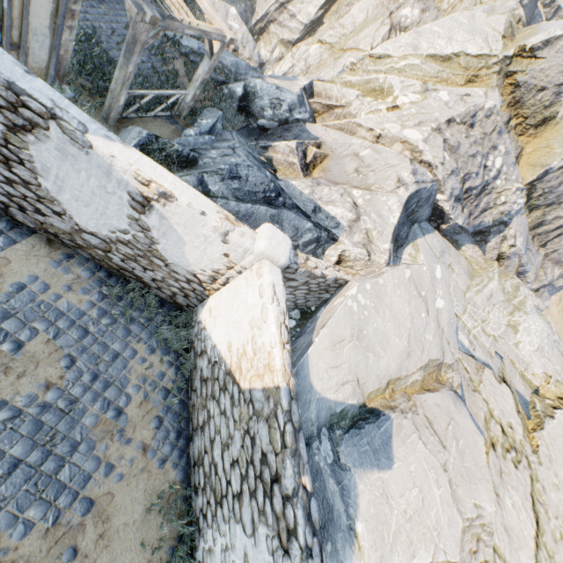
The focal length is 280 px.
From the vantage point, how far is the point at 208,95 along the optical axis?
11.6m

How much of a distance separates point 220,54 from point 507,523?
1382cm

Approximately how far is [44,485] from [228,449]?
274cm

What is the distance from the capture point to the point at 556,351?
12.3 metres

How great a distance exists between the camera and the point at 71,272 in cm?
566

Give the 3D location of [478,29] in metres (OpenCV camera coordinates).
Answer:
(11.79, -15.11, 16.88)

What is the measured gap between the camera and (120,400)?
5.34 m

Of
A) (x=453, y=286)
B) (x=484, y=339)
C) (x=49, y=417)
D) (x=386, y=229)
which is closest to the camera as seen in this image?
(x=49, y=417)

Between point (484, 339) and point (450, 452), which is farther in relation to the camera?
point (484, 339)

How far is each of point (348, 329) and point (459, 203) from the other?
1110 centimetres

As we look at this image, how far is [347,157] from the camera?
10812 millimetres

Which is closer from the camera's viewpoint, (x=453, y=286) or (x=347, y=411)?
(x=347, y=411)

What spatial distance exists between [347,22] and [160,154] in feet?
74.7

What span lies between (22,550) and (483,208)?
63.1 feet

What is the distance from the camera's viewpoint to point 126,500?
15.8 ft

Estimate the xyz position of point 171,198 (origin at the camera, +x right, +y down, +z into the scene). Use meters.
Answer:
(-1.72, -1.30, 4.42)

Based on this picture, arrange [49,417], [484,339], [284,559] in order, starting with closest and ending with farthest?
1. [284,559]
2. [49,417]
3. [484,339]

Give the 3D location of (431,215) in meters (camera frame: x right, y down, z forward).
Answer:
(7.14, -3.16, 13.41)

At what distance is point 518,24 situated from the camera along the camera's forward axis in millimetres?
18438

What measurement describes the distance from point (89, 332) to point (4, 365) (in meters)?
1.23

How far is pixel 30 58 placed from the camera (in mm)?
5637

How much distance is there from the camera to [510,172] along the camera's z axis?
1424 cm
